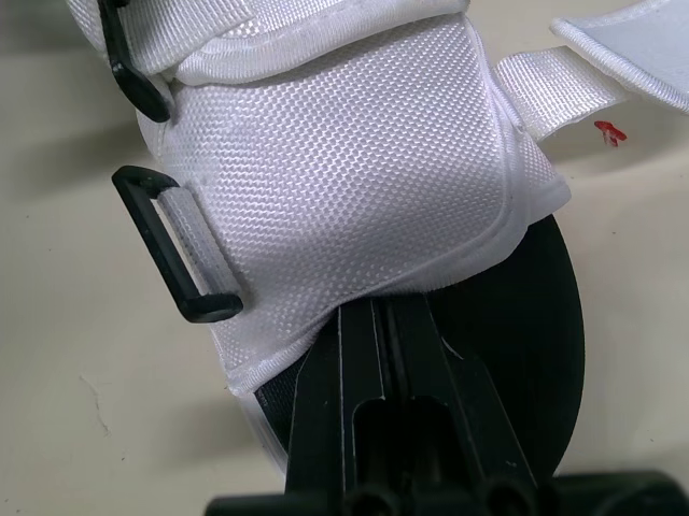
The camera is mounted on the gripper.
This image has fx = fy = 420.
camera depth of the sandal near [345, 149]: 8.1cm
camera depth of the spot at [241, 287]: 8.4cm
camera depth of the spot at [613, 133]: 14.7cm
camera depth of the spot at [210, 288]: 7.9cm
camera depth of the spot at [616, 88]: 10.4cm
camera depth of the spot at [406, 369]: 6.4cm
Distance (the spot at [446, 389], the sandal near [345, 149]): 4.8cm
